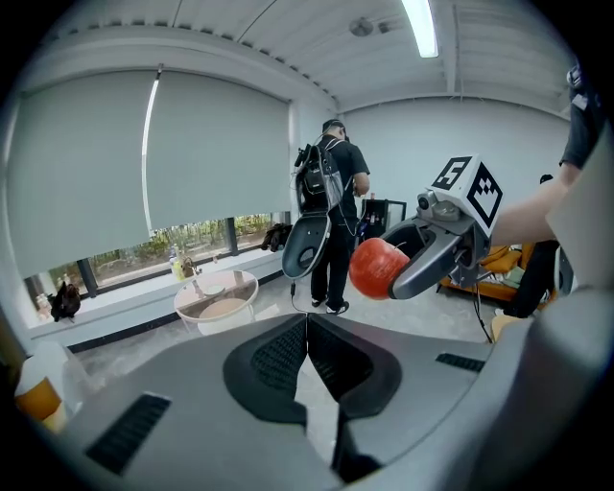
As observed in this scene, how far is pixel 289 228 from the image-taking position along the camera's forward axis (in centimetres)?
226.1

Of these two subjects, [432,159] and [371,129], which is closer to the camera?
[432,159]

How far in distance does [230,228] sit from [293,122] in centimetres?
193.6

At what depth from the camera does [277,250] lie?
2.054m

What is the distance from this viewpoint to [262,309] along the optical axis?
151.1cm

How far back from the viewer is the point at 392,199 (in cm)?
234.6

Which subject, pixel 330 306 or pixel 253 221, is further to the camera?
pixel 253 221

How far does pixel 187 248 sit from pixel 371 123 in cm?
364.8

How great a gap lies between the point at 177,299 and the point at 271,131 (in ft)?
7.695

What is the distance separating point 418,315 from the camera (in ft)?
4.248

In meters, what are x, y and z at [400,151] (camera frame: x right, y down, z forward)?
(1.603, -1.638, 2.010)

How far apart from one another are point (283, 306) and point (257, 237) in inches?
45.72

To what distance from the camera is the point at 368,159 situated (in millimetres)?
2418

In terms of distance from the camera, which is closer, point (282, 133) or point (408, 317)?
point (408, 317)

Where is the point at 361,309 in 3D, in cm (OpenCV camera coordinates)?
(58.9, 72.0, 148.4)

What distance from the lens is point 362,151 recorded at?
2443 millimetres

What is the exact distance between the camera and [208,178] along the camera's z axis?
4.516 feet

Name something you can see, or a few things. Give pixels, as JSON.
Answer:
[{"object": "apple", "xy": [379, 268]}]
